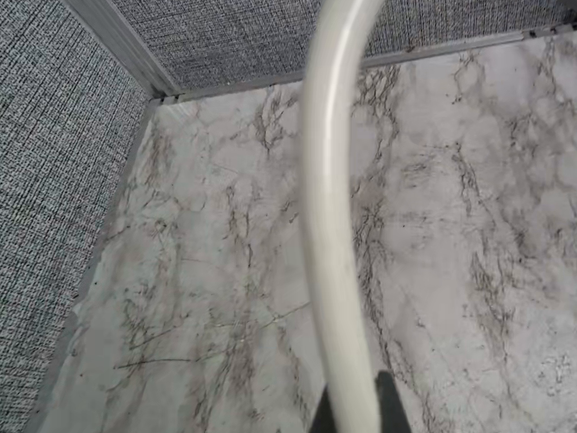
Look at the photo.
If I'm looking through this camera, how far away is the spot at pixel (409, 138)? 46.4 centimeters
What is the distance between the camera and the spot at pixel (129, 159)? 62.1 centimeters
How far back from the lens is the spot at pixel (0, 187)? 49.2 centimeters
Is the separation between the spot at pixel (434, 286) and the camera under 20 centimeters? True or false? false
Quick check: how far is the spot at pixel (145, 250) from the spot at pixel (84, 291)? 8.5 centimeters
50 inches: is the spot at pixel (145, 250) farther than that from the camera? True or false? false
